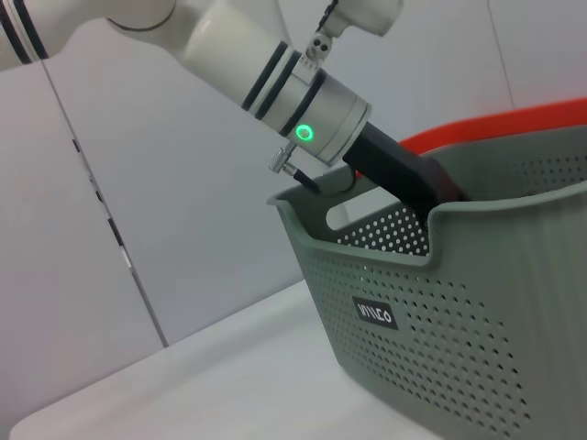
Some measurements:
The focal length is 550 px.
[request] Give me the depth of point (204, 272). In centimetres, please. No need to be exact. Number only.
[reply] 87
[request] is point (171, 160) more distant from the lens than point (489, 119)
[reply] yes
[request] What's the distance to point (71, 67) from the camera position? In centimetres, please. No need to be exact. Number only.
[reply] 79
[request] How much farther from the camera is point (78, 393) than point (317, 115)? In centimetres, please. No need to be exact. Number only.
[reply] 35
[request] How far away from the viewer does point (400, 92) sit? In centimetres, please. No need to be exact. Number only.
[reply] 73
